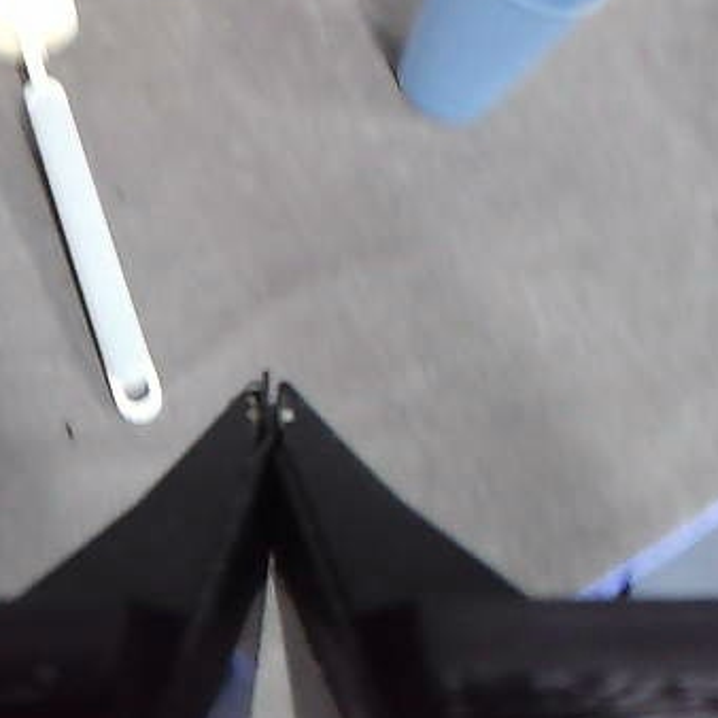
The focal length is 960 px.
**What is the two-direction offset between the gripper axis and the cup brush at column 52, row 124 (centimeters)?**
9.8 centimetres left and 4.0 centimetres down

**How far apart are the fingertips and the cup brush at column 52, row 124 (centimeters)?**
32.6 centimetres

